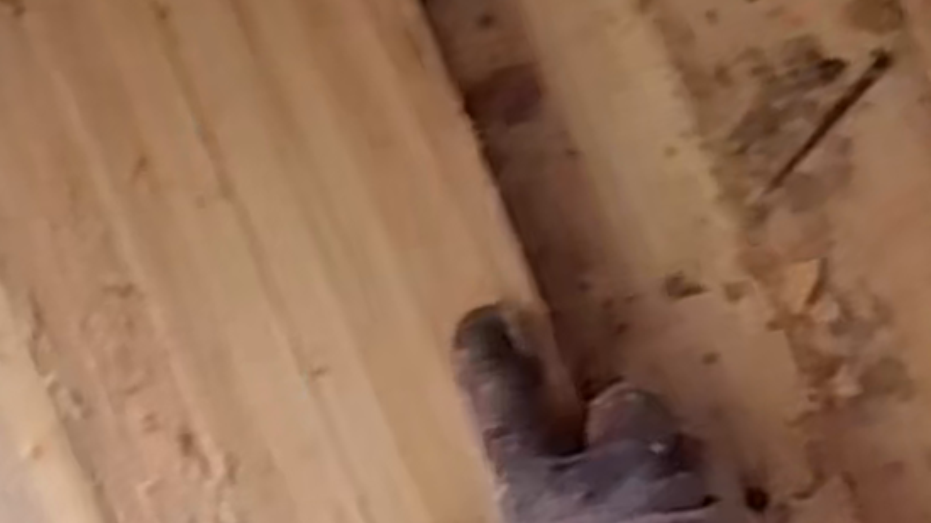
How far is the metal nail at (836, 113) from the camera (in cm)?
41.7
